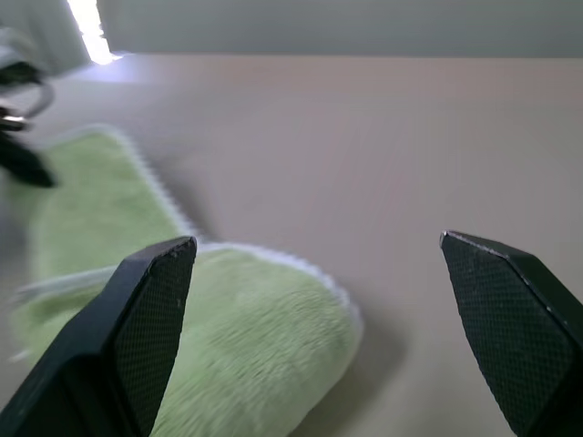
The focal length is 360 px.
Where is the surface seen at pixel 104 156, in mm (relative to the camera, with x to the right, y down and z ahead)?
(-169, -58, 332)

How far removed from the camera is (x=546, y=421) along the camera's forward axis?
0.203 ft

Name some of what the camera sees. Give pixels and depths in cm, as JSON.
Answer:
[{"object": "towel", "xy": [228, 337], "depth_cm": 15.2}]

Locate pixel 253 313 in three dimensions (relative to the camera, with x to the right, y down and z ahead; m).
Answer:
(-0.015, 0.043, 0.162)

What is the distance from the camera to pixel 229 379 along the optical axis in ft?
0.45

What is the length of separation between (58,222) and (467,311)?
29.2 cm

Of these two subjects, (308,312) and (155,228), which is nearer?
(308,312)

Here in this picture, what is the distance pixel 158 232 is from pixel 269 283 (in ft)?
0.36

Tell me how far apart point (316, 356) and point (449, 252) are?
0.07 m

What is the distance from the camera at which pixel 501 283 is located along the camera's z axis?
7.4 cm

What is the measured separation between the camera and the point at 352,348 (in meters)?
0.16

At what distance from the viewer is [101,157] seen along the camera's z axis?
330 mm

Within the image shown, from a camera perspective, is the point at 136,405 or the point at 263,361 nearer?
the point at 136,405

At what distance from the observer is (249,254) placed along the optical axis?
204 millimetres

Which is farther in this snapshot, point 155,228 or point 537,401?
point 155,228

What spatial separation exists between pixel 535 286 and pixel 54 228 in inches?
11.96

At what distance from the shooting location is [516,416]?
0.226 ft

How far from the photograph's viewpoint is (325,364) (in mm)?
148
